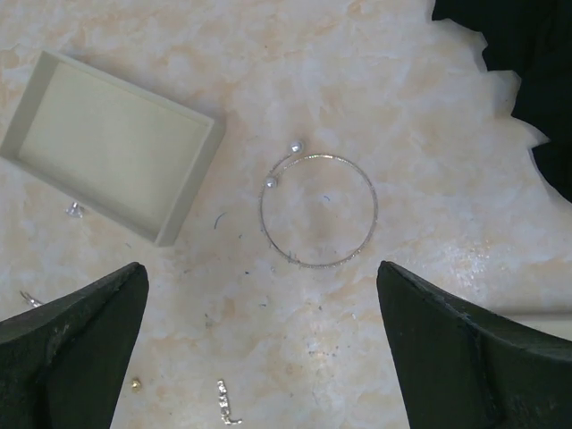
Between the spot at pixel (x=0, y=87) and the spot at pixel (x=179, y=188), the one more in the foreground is the spot at pixel (x=179, y=188).
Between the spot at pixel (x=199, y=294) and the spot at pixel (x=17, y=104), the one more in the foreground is the spot at pixel (x=199, y=294).
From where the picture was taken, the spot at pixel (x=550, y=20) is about 28.8 centimeters away.
